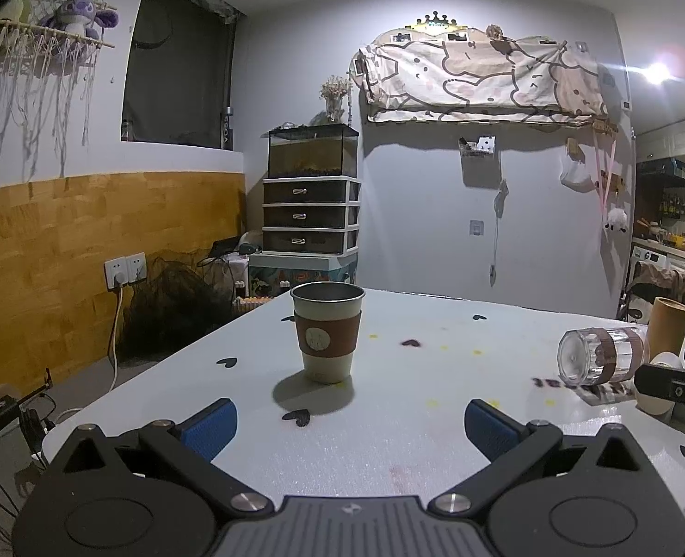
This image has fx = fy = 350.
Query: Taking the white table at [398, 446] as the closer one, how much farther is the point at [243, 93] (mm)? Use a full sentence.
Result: How much farther the point at [243, 93] is than the white table at [398, 446] from the camera: 1119 millimeters.
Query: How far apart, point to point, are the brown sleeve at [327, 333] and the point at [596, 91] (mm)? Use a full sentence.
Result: distance from the brown sleeve at [327, 333] to the point at [596, 91] is roughly 1304 millimeters
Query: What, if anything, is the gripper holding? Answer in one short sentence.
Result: The gripper is open and isn't holding anything.
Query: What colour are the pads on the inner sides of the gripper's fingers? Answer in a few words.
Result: Dark blue
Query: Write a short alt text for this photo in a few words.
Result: Robot gripper facing a table in a room
